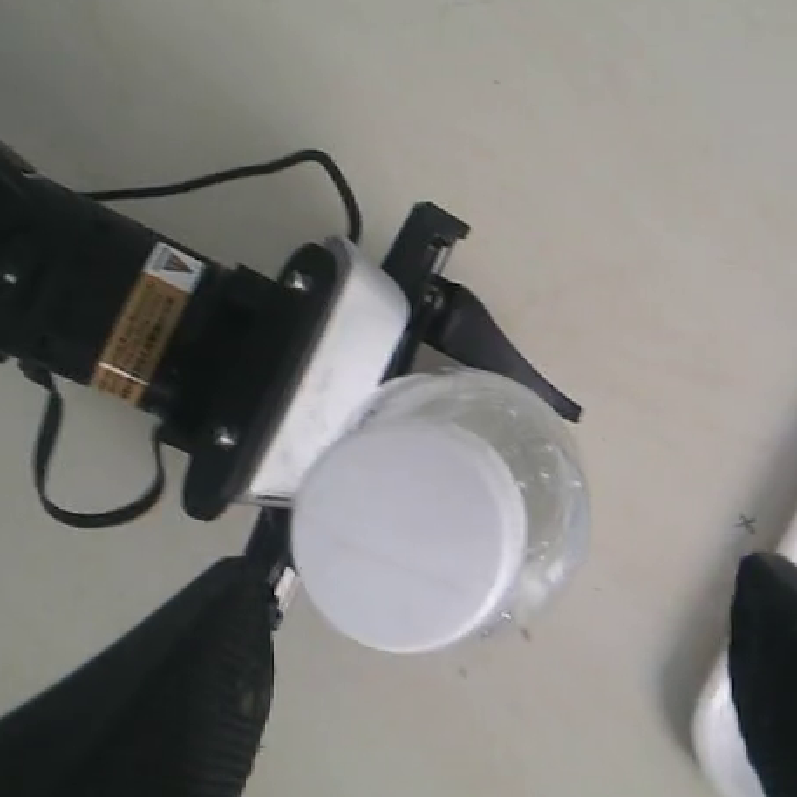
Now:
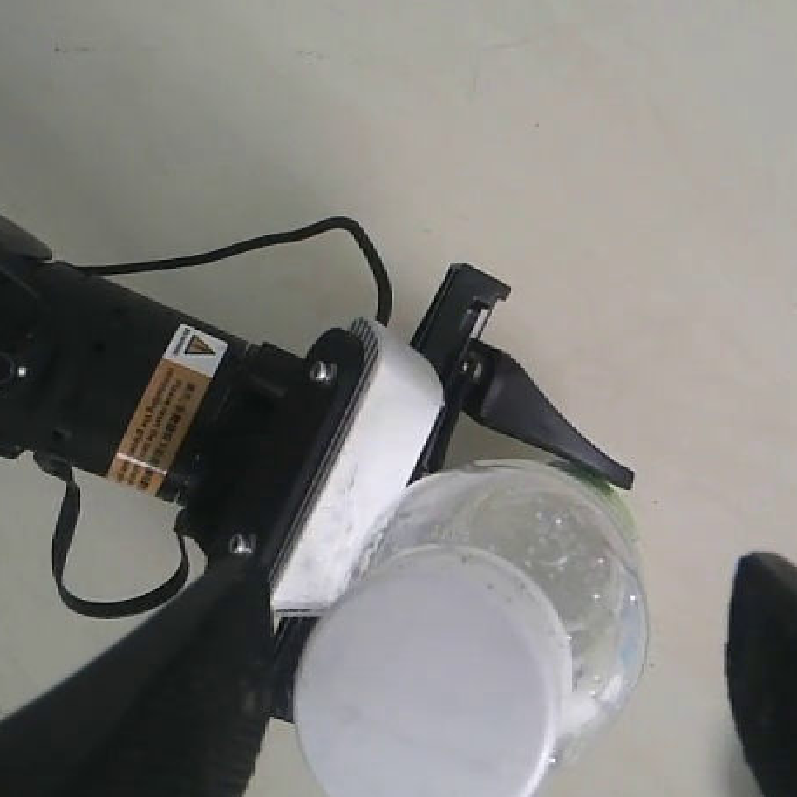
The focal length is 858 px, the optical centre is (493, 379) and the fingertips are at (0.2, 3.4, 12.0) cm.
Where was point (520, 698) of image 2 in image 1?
[481, 532]
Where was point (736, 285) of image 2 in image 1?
[679, 240]
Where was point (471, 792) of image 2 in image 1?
[439, 604]
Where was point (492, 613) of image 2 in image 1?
[458, 459]
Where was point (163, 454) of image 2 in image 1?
[144, 364]
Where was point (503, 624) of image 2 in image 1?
[467, 469]
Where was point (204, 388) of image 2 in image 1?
[183, 302]
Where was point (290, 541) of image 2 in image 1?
[270, 432]
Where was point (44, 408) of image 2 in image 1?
[31, 313]
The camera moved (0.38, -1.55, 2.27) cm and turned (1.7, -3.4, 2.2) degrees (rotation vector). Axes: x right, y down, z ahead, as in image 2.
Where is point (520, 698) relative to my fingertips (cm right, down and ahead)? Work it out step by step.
In image 1: (481, 532)
Lens distortion: small
With the camera's turn undone = (481, 532) rotated by (-1.7, 3.4, -2.2) degrees = (538, 558)
Parallax in y = 558 - 698 = -140 px
Pixels from centre = 558 - 379 = 179 px
Depth = (focal length × move down - pixels from centre × move ahead) / parallax = (858 × (-1.55) - 179 × 2.27) / (-140) = (-1329.9 - 406.33) / (-140) = -1736.23 / (-140) = 12.4 cm
Right of the camera = (x - centre x) × depth / focal length = (520 - 493) × 12.4 / 858 = 0.4 cm
Down from the camera = (y - centre y) × depth / focal length = (698 - 379) × 12.4 / 858 = 4.6 cm
From the fingertips = (right, down, depth) - fingertips = (0.4, 4.6, 12.4) - (0.2, 3.4, 12.0) = (0.2, 1.2, 0.4) cm
Would closing now pinch that exact spot? maybe
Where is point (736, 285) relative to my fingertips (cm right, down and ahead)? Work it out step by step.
In image 1: (679, 240)
Lens distortion: small
With the camera's turn undone = (679, 240) rotated by (-1.7, 3.4, -2.2) degrees = (727, 256)
Parallax in y = 256 - 285 = -29 px
Pixels from centre = 256 - 379 = -123 px
Depth = (focal length × move down - pixels from centre × move ahead) / parallax = (858 × (-1.55) - (-123) × 2.27) / (-29) = (-1329.9 - (-279.21)) / (-29) = -1050.69 / (-29) = 36.2 cm
Right of the camera = (x - centre x) × depth / focal length = (736 - 493) × 36.2 / 858 = 10.3 cm
Down from the camera = (y - centre y) × depth / focal length = (285 - 379) × 36.2 / 858 = -4.0 cm
From the fingertips = (right, down, depth) - fingertips = (10.3, -4.0, 36.2) - (0.2, 3.4, 12.0) = (10.1, -7.4, 24.2) cm
Would closing now pinch that exact spot? no
